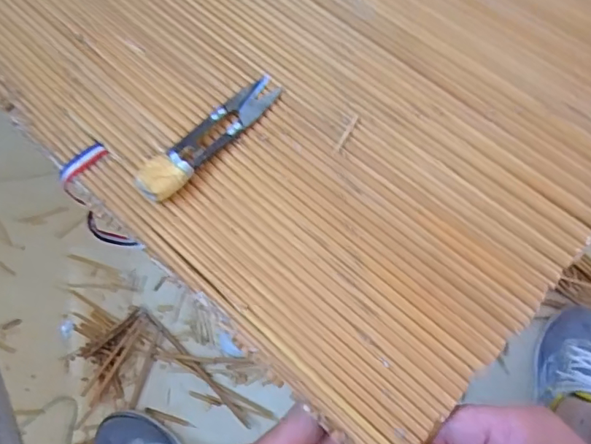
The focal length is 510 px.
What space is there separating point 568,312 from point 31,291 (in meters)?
0.749

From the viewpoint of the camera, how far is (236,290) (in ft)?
0.885

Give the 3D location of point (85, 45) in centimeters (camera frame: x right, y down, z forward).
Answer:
(-13.8, -11.6, 33.3)

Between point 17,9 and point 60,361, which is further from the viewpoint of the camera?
point 60,361

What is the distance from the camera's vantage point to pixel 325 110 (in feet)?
1.002

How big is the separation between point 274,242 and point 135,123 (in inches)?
4.59

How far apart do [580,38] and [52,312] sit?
70.9 cm

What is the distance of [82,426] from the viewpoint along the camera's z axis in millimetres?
670

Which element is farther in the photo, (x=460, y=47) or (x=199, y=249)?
(x=460, y=47)

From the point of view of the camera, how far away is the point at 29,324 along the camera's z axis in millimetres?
722

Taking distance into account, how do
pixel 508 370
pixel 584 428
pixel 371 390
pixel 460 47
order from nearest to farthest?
pixel 371 390 < pixel 460 47 < pixel 584 428 < pixel 508 370

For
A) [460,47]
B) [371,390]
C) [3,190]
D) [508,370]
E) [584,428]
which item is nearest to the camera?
[371,390]

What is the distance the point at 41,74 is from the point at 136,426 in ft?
1.550

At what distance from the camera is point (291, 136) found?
30.2 cm

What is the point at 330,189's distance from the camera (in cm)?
28.8

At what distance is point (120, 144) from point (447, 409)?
23.4 cm

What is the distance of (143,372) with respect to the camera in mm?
696

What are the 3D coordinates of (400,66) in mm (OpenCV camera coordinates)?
(65, -95, 311)

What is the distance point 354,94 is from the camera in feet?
1.008

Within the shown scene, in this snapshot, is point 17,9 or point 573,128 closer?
point 573,128

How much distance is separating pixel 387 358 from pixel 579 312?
52.2 centimetres

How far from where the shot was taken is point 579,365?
24.16 inches

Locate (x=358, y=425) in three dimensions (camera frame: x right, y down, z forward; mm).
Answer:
(31, 100, 248)
